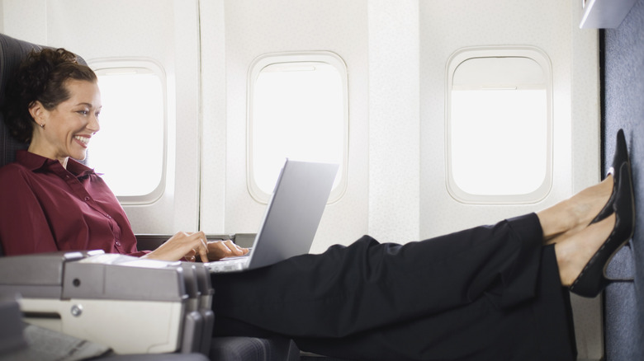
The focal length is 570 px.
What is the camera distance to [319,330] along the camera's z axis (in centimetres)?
166

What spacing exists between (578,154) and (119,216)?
2201 millimetres

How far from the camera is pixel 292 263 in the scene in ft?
5.62

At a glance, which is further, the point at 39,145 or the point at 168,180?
the point at 168,180

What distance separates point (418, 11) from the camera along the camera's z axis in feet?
10.4

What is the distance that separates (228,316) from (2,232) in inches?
29.9

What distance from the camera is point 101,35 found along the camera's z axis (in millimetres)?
3637

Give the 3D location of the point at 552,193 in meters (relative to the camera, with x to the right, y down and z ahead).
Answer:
(1.30, 0.07, 3.20)

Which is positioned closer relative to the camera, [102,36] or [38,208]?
[38,208]

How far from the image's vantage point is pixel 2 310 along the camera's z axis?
0.78 m

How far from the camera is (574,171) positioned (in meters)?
2.89

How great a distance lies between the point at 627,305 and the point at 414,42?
5.67ft

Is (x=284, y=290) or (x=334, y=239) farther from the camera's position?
(x=334, y=239)

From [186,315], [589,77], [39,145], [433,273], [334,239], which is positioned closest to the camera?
[186,315]

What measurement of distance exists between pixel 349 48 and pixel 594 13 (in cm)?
160

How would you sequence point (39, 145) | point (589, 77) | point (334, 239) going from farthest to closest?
point (334, 239)
point (589, 77)
point (39, 145)

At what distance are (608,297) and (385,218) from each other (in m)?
1.17

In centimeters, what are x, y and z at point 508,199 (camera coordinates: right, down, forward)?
(106, 11, 325)

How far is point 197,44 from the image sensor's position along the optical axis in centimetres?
342

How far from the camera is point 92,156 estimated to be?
3846mm

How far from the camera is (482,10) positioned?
126 inches

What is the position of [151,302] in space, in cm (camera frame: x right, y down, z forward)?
(-37, 27, 124)

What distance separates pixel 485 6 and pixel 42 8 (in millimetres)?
2689
